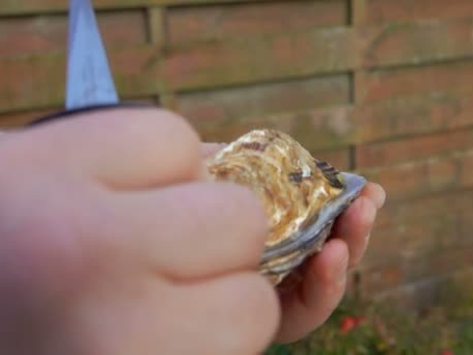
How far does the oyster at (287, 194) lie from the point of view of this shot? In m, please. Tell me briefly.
Seen from the camera, the oyster at (287, 194) lies at a depth of 0.427 meters.
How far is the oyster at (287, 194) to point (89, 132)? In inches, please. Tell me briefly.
A straight line from the oyster at (287, 194) to point (89, 132) would be 5.4 inches long.
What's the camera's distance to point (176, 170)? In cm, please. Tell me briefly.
The range from the camera to point (176, 170) is 32.1 centimeters.
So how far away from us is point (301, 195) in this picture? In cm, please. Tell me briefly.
The z-distance from the camera to point (301, 195) is 43.2 centimeters.
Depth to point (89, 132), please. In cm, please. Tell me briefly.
In camera coordinates, point (89, 132) has a depth of 30.7 centimeters.
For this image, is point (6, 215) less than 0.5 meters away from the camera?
yes
